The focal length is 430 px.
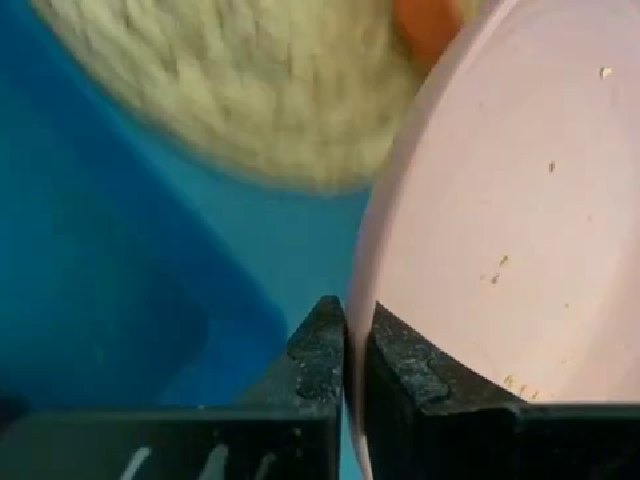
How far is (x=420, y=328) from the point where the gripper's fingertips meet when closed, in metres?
0.025

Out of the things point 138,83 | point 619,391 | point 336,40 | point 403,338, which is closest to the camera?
point 403,338

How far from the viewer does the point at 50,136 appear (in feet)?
0.670

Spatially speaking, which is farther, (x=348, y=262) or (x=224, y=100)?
(x=348, y=262)

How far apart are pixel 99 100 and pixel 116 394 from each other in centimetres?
14.9

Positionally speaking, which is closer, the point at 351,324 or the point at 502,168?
the point at 351,324

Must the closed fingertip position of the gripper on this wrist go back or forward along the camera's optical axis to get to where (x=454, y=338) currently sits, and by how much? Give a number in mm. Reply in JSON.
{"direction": "forward", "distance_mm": 23}

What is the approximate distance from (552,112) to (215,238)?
0.182 metres

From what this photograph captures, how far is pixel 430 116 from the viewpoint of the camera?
0.083m

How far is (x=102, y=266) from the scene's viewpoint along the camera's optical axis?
21.3 cm

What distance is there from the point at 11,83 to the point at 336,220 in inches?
7.70

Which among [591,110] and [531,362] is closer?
[591,110]

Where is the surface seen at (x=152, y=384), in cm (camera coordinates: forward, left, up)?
(22.1, 8.7, -7.5)

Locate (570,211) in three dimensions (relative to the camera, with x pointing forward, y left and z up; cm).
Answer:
(14.5, -8.4, 1.0)

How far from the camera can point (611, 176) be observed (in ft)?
0.489

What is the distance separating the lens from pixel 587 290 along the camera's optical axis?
0.545ft

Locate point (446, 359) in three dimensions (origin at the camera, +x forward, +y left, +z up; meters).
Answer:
(0.072, -0.021, -0.020)

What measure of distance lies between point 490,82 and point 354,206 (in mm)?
202

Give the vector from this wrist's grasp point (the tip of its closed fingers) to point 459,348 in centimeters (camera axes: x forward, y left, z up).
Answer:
(2.5, -3.5, -1.4)

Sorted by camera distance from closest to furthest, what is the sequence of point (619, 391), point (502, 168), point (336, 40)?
point (502, 168) < point (619, 391) < point (336, 40)

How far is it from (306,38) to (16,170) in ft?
0.617

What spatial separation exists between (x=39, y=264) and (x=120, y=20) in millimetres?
130

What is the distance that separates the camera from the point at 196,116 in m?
0.238

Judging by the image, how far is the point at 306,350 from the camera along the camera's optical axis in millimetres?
75

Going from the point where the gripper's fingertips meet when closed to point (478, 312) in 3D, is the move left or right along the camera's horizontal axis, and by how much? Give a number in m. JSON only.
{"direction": "right", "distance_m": 0.042}

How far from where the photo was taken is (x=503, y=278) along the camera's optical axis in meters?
0.140

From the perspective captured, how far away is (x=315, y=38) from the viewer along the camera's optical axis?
0.289 metres
